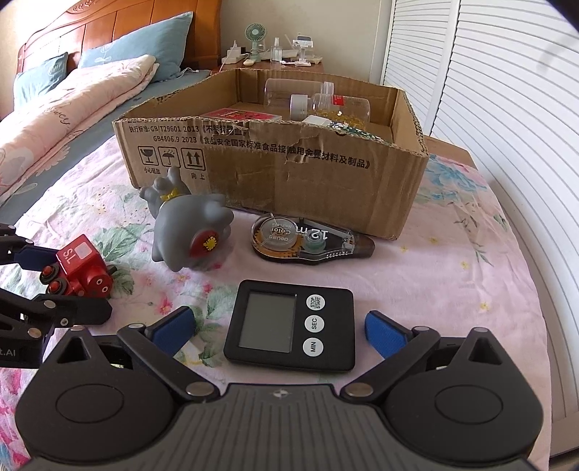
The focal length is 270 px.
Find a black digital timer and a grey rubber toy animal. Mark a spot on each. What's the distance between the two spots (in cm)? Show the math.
Black digital timer: pixel (280, 326), depth ≈ 14.3 cm
Grey rubber toy animal: pixel (191, 224), depth ≈ 15.3 cm
Difference across the image ≈ 7.7 cm
Depth difference = 15.3 - 14.3 = 1.0 cm
Distance = √(difference across the image² + depth difference²) = √(7.7² + 1.0²) = 7.8 cm
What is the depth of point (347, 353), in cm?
13.1
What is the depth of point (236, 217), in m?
0.210
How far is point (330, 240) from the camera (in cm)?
18.4
